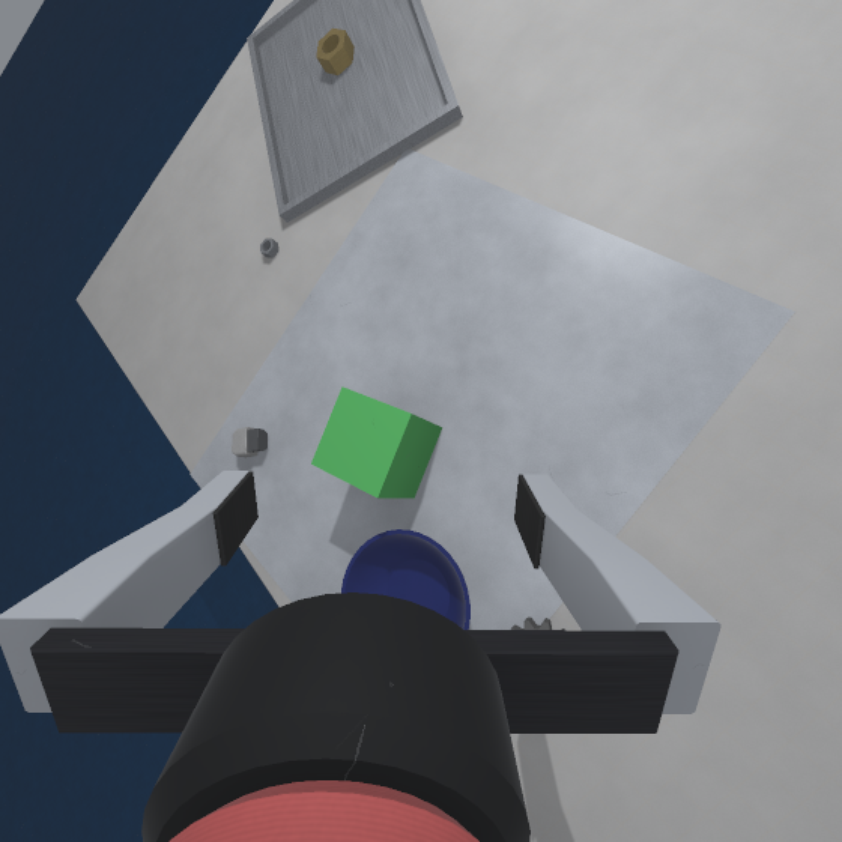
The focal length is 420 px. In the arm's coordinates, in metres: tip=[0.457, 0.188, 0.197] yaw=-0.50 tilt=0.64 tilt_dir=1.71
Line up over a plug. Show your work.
Plug: pixel (248, 441)
Spot straight below the gripper: (483, 497)
Gap right in the image ≈ -0.209 m
Gap up in the image ≈ 0.047 m
Image right, in the arm's axes = (cos(yaw), sin(yaw)) = (cos(-0.50), sin(-0.50)) = (0.878, -0.479)
Image up, in the arm's axes = (-sin(yaw), cos(yaw)) = (0.479, 0.878)
Move = gap right * image right + gap up * image up = -0.209 * (0.878, -0.479) + 0.047 * (0.479, 0.878) = (-0.161, 0.141) m
New position = tip + move = (0.457, 0.188) + (-0.161, 0.141) = (0.296, 0.329) m
Distance to move = sqrt((-0.161)^2 + 0.141^2) = 0.214 m
Lined up before moving (within 0.02 m)? 0.214 >= 0.02, so no
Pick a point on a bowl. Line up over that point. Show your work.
Bowl: pixel (411, 573)
Spot straight below the gripper: (483, 497)
Gap right in the image ≈ -0.054 m
Gap up in the image ≈ -0.054 m
Image right, in the arm's axes = (cos(yaw), sin(yaw)) = (cos(-0.50), sin(-0.50)) = (0.878, -0.479)
Image up, in the arm's axes = (-sin(yaw), cos(yaw)) = (0.479, 0.878)
Move = gap right * image right + gap up * image up = -0.054 * (0.878, -0.479) + (-0.054) * (0.479, 0.878) = (-0.073, -0.022) m
New position = tip + move = (0.457, 0.188) + (-0.073, -0.022) = (0.384, 0.166) m
Distance to move = sqrt((-0.073)^2 + (-0.022)^2) = 0.076 m
Lined up before moving (within 0.02 m)? 0.076 >= 0.02, so no
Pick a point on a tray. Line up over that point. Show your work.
Tray: pixel (349, 106)
Spot straight below the gripper: (483, 497)
Gap right in the image ≈ -0.129 m
Gap up in the image ≈ 0.377 m
Image right, in the arm's axes = (cos(yaw), sin(yaw)) = (cos(-0.50), sin(-0.50)) = (0.878, -0.479)
Image up, in the arm's axes = (-sin(yaw), cos(yaw)) = (0.479, 0.878)
Move = gap right * image right + gap up * image up = -0.129 * (0.878, -0.479) + 0.377 * (0.479, 0.878) = (0.067, 0.393) m
New position = tip + move = (0.457, 0.188) + (0.067, 0.393) = (0.524, 0.581) m
Distance to move = sqrt(0.067^2 + 0.393^2) = 0.399 m
Lined up before moving (within 0.02 m)? 0.399 >= 0.02, so no
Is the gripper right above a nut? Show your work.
Nut: pixel (269, 248)
Spot straight below the gripper: (483, 497)
Gap right in the image ≈ -0.210 m
Gap up in the image ≈ 0.238 m
Image right, in the arm's axes = (cos(yaw), sin(yaw)) = (cos(-0.50), sin(-0.50)) = (0.878, -0.479)
Image up, in the arm's axes = (-sin(yaw), cos(yaw)) = (0.479, 0.878)
Move = gap right * image right + gap up * image up = -0.210 * (0.878, -0.479) + 0.238 * (0.479, 0.878) = (-0.070, 0.310) m
New position = tip + move = (0.457, 0.188) + (-0.070, 0.310) = (0.387, 0.498) m
Distance to move = sqrt((-0.070)^2 + 0.310^2) = 0.318 m
Lined up (within 0.02 m)? 0.318 >= 0.02, so no
